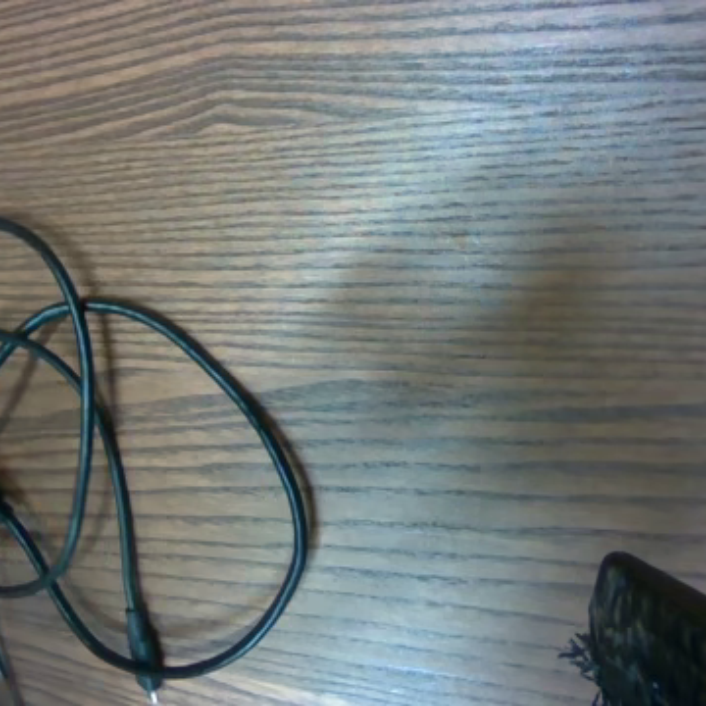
The TCP reaches the small plug @ <142, 636> after a tool-frame translation of 5.8 centimeters left, 13.5 centimeters down and 10.8 centimeters forward.
